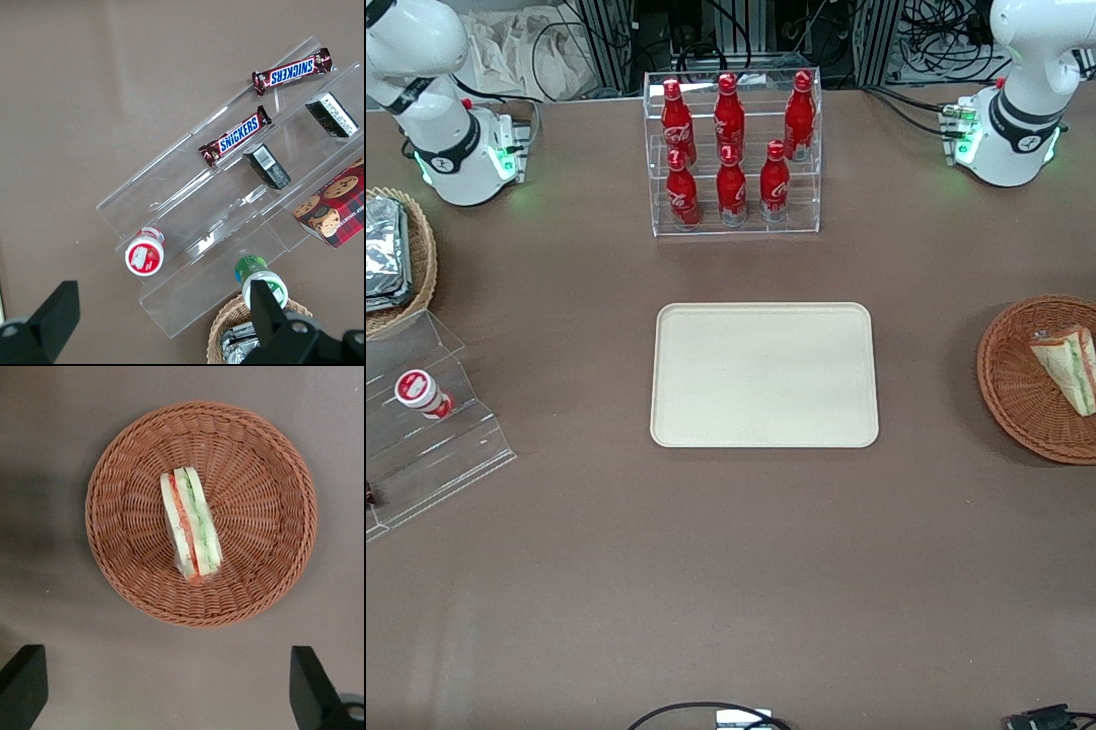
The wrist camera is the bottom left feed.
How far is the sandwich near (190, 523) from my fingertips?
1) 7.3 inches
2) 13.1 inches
2
